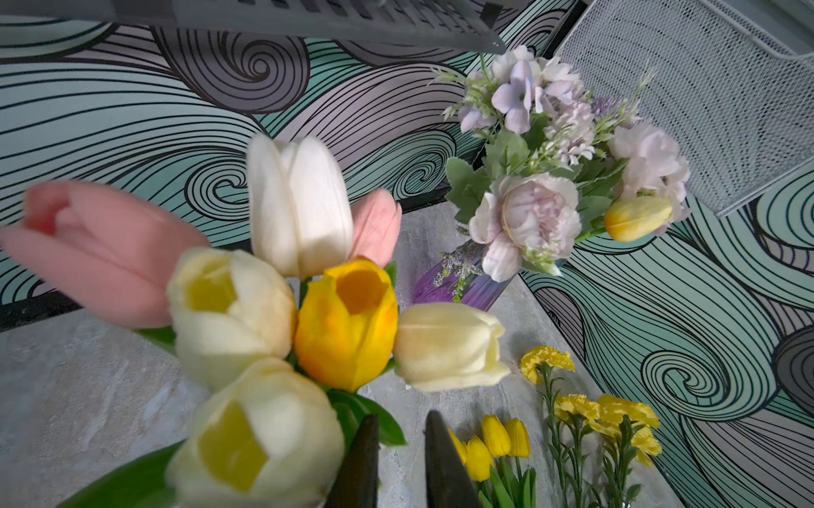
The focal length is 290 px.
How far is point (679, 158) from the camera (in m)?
0.238
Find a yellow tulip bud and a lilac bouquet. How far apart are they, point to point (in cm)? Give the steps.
Yellow tulip bud: pixel (638, 217), depth ≈ 23.2 cm
Lilac bouquet: pixel (535, 215), depth ≈ 16.7 cm
Gap across the image ≈ 11.5 cm
Depth gap = 23.2 − 16.7 = 6.5 cm
Distance = √(gap across the image² + depth gap²) = √(11.5² + 6.5²) = 13.2 cm
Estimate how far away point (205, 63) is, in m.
0.251
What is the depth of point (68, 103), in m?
0.223
